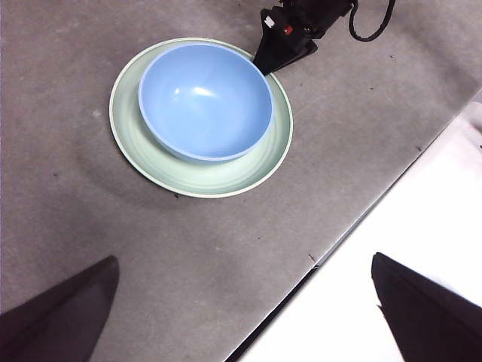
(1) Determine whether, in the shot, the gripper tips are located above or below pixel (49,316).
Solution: above
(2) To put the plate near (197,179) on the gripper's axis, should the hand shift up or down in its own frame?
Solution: down
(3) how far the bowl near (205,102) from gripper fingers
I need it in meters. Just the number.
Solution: 0.319
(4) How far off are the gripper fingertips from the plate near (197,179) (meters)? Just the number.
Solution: 0.252
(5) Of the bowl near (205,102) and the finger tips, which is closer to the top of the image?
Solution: the bowl near (205,102)
